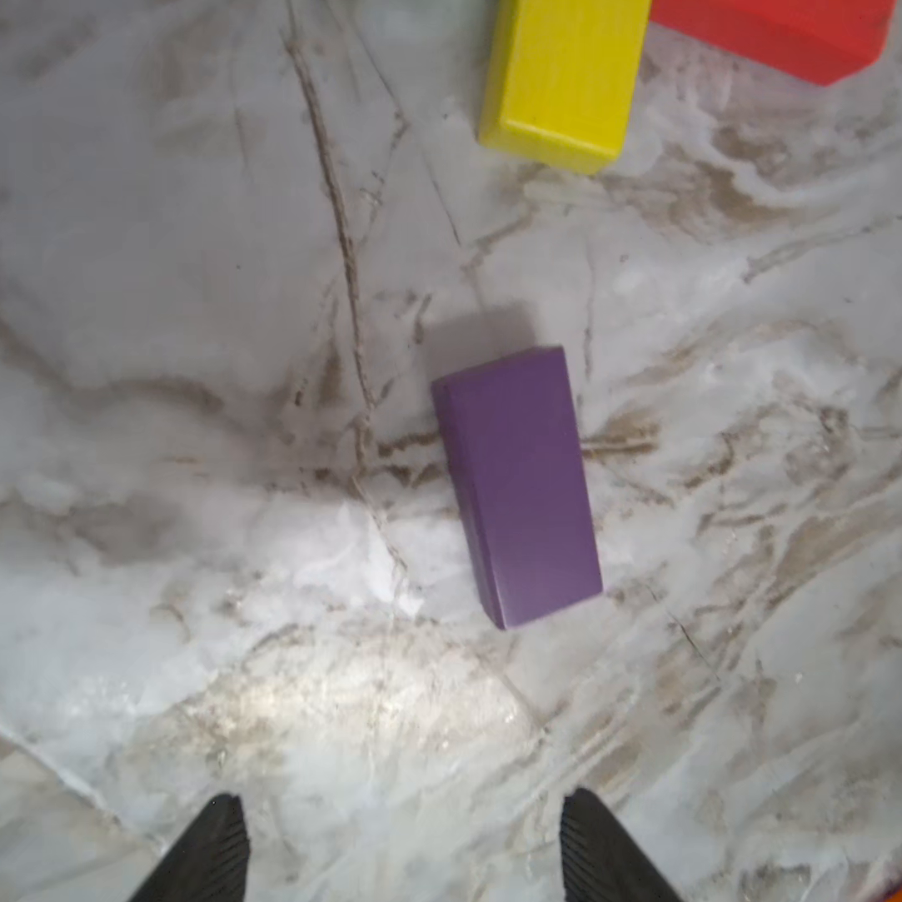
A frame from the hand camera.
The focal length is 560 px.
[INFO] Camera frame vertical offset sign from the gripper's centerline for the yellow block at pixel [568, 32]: Up
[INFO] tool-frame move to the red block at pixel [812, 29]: 9 cm to the right, 12 cm up, 9 cm forward
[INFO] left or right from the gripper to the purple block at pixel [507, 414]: Right
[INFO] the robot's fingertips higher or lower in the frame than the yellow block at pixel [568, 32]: Lower
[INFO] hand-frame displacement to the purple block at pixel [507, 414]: 2 cm to the right, 5 cm up, 6 cm forward
